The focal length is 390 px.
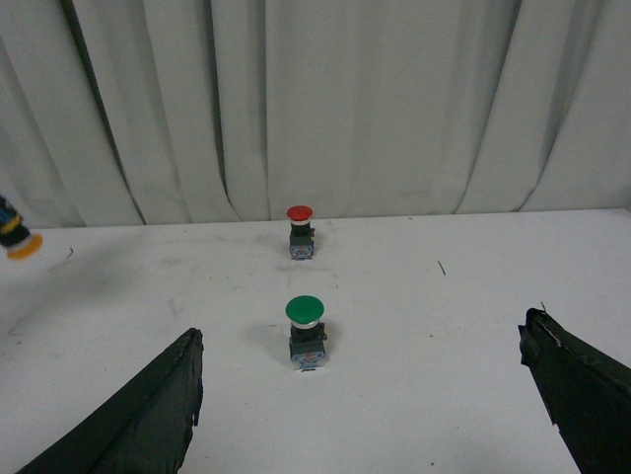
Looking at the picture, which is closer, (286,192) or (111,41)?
(111,41)

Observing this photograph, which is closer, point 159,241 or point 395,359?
point 395,359

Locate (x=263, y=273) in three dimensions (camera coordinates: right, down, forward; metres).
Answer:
(-0.076, 0.045, 0.569)

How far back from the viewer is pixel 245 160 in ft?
2.044

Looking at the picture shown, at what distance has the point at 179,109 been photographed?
0.563 metres

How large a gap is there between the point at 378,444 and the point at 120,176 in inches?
22.05

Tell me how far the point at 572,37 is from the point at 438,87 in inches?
7.46

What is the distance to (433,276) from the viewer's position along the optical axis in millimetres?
551

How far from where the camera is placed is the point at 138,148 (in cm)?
60.9

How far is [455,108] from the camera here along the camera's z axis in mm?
582

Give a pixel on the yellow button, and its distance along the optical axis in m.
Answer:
(18, 240), 0.392 m

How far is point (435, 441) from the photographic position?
0.340m

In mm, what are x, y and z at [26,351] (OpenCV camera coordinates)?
(-337, 127, 452)

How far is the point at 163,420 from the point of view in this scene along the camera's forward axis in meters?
0.078

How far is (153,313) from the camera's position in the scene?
50.0 cm

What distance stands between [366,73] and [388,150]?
12.3 centimetres

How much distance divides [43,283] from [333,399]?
459 mm

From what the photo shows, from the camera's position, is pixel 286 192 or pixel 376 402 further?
pixel 286 192
